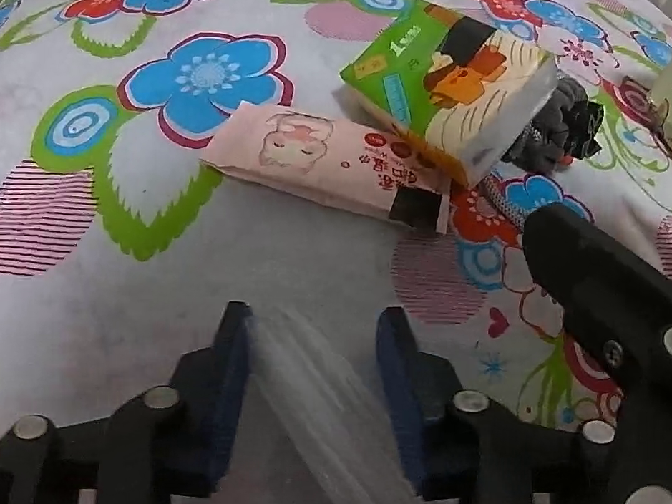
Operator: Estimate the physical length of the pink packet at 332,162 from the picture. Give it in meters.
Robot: 0.094 m
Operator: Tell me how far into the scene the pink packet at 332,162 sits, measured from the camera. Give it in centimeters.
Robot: 15.8 cm
